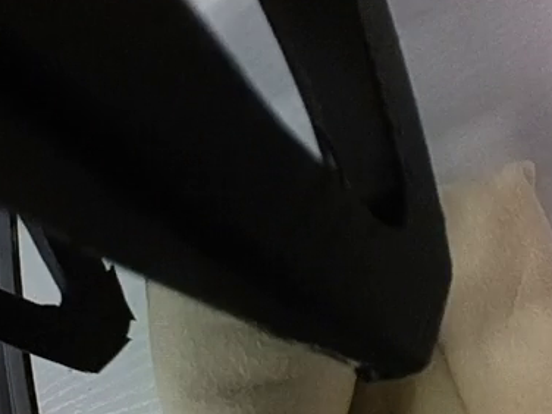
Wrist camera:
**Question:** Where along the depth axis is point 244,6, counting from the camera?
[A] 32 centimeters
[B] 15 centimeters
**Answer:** B

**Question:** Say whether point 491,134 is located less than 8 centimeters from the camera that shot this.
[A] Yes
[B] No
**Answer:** B

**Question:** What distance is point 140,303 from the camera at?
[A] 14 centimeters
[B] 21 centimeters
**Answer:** A

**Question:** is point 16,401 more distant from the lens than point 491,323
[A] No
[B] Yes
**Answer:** B

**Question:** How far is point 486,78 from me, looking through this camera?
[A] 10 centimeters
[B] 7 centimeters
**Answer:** A

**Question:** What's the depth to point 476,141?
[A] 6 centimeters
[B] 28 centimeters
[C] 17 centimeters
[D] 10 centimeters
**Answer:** D

